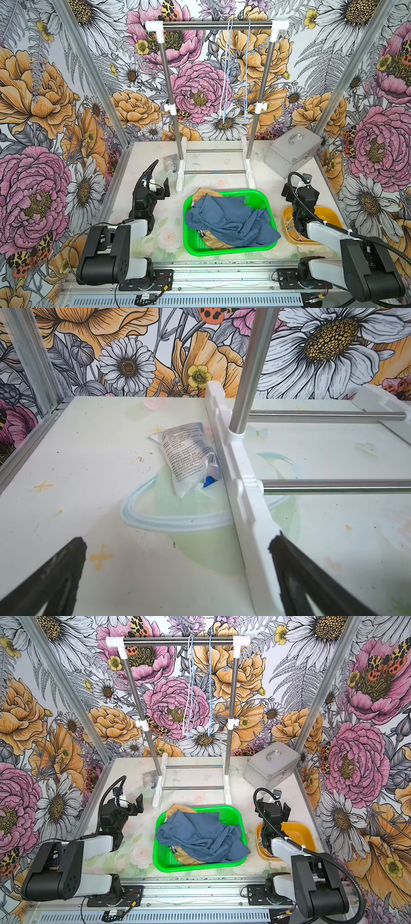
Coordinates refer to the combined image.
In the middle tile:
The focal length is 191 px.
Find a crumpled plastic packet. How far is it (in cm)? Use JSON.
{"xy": [189, 455], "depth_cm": 27.5}
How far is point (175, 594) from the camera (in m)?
0.18
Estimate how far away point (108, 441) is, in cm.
34.7
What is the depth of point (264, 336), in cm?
19.6
